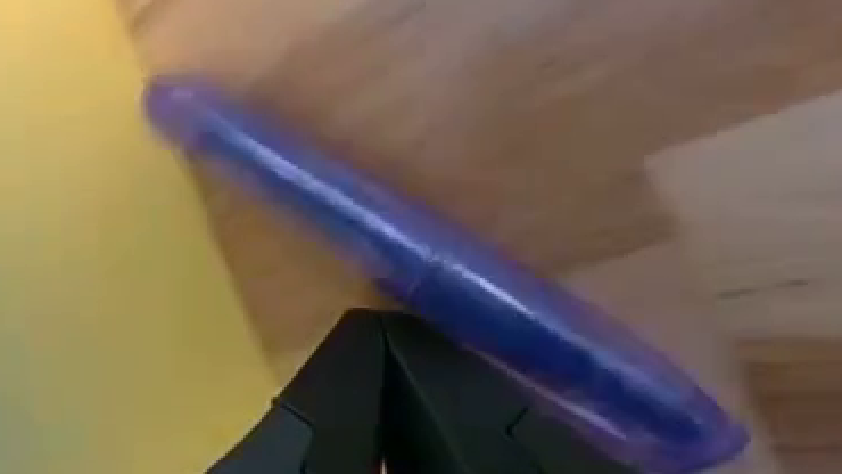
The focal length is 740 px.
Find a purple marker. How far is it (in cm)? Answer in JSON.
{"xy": [442, 276], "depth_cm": 9.3}
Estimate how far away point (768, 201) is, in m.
0.07
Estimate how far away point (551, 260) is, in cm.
9.0
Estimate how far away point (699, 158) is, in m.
0.08
